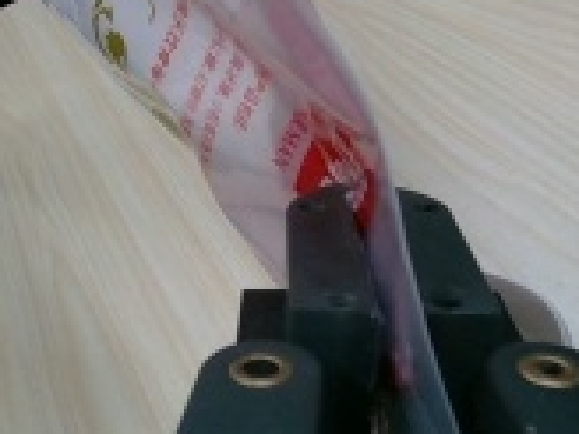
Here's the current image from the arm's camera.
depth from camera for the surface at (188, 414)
65 millimetres
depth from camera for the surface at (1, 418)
332 millimetres
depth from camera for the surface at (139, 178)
419 millimetres
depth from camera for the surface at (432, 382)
78 millimetres
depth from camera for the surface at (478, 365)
80 millimetres
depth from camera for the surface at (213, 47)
154 millimetres
